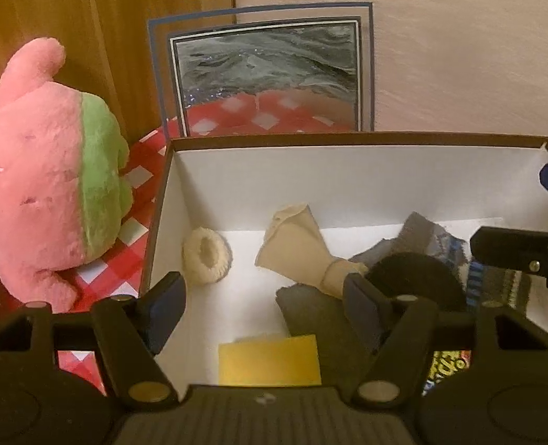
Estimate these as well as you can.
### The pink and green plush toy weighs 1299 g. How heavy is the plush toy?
1299 g

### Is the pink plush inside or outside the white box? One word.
Outside

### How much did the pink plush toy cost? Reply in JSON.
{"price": null, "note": "can't tell from the photo"}

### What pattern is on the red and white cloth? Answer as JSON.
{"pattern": "checked"}

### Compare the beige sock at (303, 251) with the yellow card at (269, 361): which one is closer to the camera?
The yellow card.

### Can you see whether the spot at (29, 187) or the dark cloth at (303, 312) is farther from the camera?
The dark cloth.

